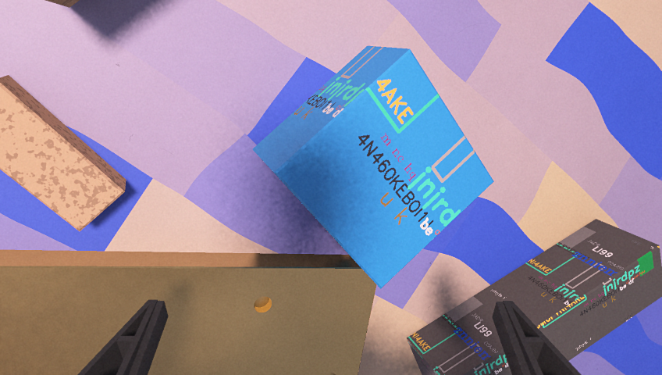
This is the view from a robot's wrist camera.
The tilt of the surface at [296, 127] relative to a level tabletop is 90°.
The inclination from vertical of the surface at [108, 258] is 0°.
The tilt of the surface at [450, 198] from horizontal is 0°.
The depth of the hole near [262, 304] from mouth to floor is 5 millimetres.
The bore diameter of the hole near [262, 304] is 8 millimetres.
